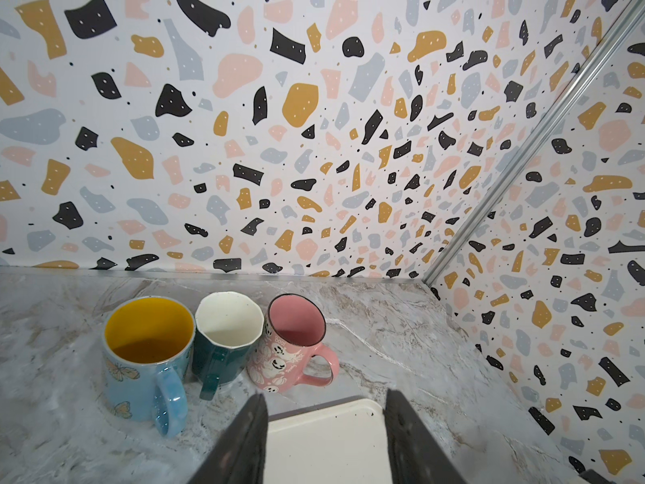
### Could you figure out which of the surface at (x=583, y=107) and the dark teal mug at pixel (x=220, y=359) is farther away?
The surface at (x=583, y=107).

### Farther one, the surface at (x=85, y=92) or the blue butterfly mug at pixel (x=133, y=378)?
The surface at (x=85, y=92).

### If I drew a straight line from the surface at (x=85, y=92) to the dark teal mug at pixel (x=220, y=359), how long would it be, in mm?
338 mm.

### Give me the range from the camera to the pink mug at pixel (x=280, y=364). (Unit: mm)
364 mm.

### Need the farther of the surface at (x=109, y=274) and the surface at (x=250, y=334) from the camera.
The surface at (x=109, y=274).

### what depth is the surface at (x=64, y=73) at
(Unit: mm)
321 mm.

